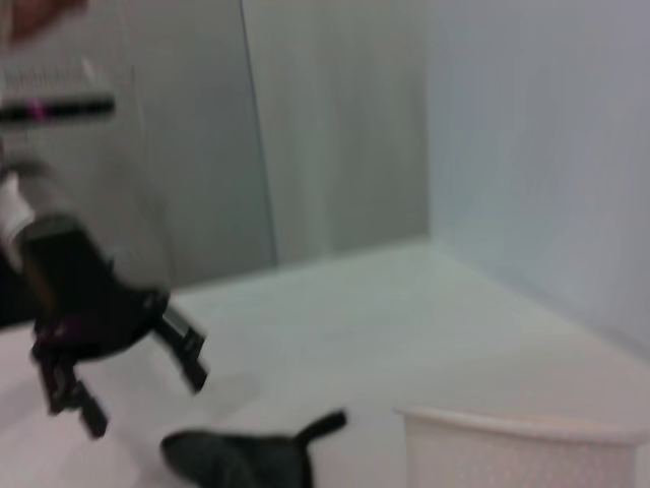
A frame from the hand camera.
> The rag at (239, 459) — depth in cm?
43.8 centimeters.
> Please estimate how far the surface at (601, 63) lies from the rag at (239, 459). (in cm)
44.6 centimeters.
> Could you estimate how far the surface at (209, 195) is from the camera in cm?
197.2 centimeters.
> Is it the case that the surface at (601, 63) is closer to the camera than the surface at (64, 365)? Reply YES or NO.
NO.
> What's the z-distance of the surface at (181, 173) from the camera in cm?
191.8 centimeters.
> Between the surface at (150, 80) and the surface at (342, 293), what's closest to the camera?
The surface at (342, 293).
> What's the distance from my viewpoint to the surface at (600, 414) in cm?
48.9 centimeters.
